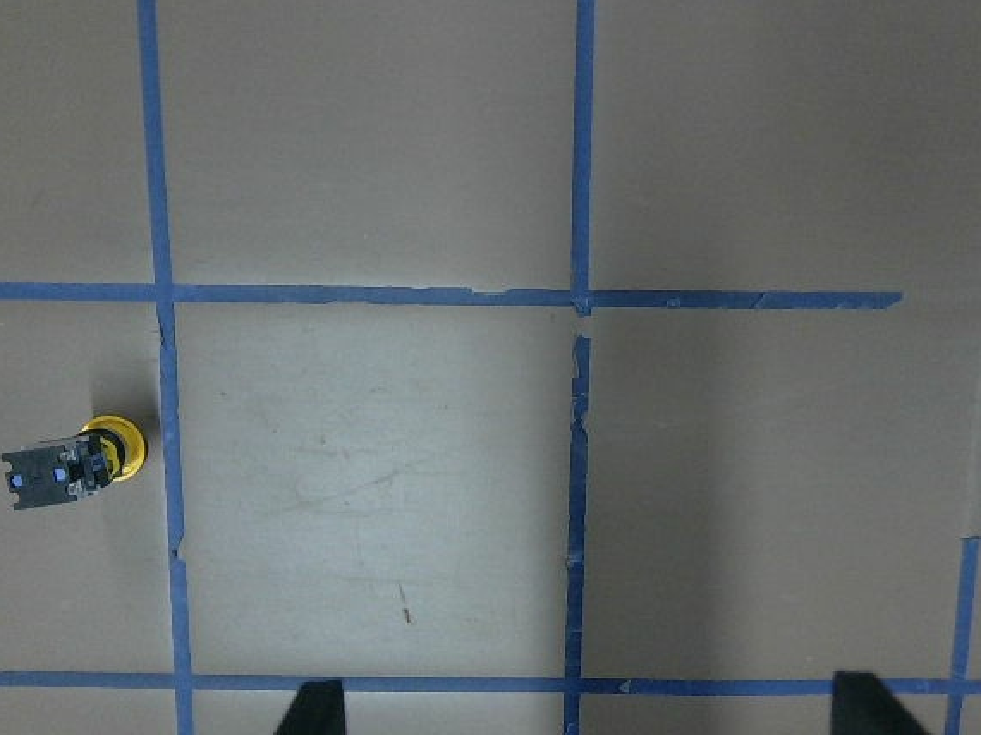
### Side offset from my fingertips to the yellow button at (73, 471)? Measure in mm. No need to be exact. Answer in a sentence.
My estimate is 238 millimetres left.

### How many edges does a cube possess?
A cube possesses twelve edges.

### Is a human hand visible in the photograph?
No, a human hand is not visible in the photograph.

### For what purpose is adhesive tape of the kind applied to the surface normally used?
Such tape is normally used for marking or masking areas on a surface.

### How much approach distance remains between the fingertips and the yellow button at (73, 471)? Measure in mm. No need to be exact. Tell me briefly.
238 millimetres along the approach axis.

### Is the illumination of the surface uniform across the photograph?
No, the lower central area is brighter, while other areas, particularly towards the right, are darker.

